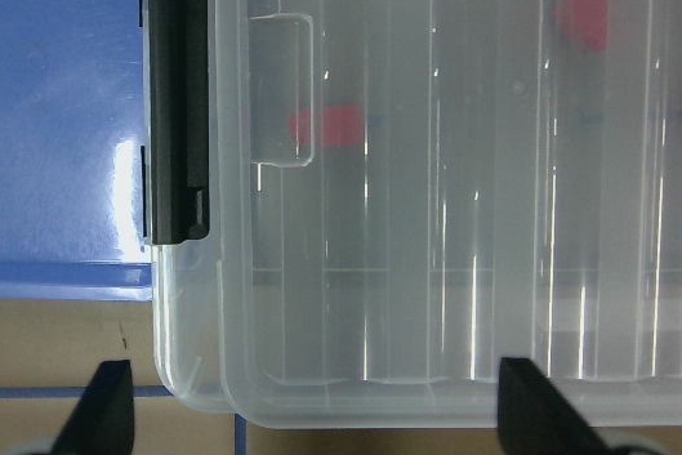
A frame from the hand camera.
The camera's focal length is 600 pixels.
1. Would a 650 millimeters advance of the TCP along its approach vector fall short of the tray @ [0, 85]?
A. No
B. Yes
A.
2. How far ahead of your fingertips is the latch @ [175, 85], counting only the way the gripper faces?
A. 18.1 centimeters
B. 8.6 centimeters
A.
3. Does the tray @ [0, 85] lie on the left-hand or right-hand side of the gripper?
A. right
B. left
B.
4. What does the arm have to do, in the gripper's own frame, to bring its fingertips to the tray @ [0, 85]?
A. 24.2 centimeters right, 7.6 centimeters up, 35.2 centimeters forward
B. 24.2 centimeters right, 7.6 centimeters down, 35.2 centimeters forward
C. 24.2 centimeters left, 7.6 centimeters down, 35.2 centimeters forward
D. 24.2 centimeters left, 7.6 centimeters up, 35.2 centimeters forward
D.
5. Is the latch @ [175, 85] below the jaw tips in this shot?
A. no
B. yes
A.
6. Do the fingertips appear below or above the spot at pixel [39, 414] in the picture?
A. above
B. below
A.
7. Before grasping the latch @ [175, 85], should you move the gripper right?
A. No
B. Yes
A.
